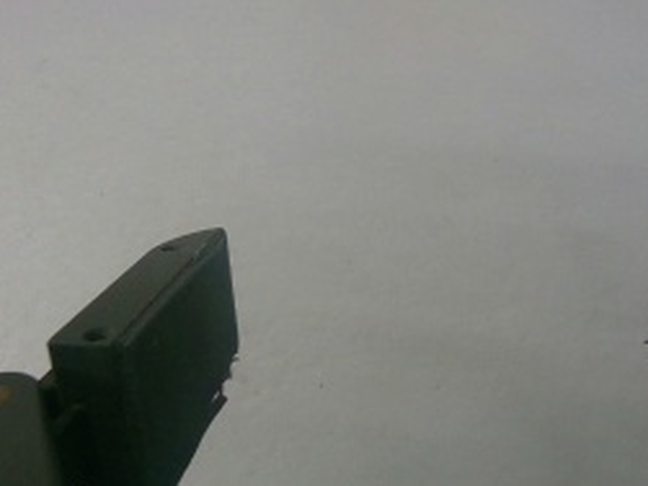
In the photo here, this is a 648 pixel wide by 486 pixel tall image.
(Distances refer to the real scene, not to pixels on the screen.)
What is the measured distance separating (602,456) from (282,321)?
84 millimetres

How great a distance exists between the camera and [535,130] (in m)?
0.17

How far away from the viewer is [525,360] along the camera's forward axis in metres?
0.13

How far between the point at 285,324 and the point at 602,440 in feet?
0.27

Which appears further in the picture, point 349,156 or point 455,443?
point 349,156

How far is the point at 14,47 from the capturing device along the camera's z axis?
0.756 ft

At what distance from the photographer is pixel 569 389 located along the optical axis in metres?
0.13

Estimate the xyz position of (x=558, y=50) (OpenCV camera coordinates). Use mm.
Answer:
(81, -67, 186)

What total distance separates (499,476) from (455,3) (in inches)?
6.57

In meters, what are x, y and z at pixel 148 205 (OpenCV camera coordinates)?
(-0.051, -0.011, 0.178)

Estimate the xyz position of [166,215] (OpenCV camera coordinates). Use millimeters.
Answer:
(-45, -8, 175)

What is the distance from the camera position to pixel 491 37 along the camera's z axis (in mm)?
195

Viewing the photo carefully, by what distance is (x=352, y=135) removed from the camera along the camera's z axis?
0.592 feet

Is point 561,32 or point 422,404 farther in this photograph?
point 561,32

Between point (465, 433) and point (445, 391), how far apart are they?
1.1 cm

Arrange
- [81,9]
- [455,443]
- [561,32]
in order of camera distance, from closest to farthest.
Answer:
1. [455,443]
2. [561,32]
3. [81,9]

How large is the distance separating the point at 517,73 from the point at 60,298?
15.6cm

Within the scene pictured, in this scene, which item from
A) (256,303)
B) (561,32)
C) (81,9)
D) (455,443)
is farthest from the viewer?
(81,9)

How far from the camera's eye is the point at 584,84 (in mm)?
177

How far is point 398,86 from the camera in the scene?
189mm

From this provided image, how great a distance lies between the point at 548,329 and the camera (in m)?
0.13

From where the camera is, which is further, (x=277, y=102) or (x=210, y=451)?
(x=277, y=102)

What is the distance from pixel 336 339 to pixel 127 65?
13.5cm
